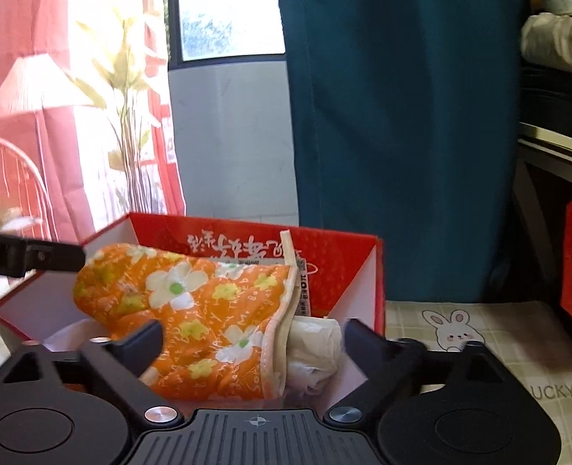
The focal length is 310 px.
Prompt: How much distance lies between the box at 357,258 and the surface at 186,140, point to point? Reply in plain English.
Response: About 181.3 centimetres.

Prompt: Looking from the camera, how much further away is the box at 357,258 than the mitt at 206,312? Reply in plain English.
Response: I'd say 8.3 centimetres.

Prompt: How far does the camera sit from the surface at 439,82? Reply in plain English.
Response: Maybe 28.0 centimetres.

